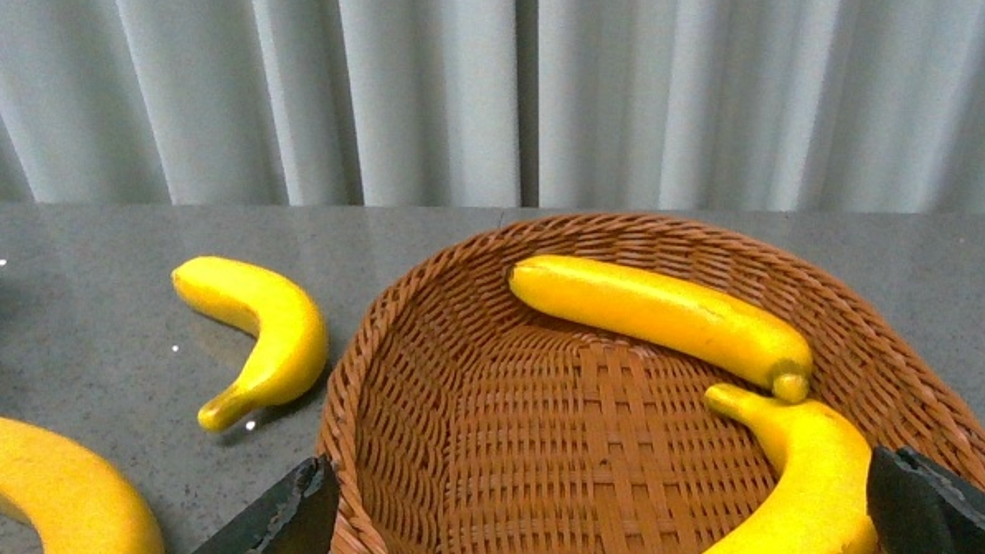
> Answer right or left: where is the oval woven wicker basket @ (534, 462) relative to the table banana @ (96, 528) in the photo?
right
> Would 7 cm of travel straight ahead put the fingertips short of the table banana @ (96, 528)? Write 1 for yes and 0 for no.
1
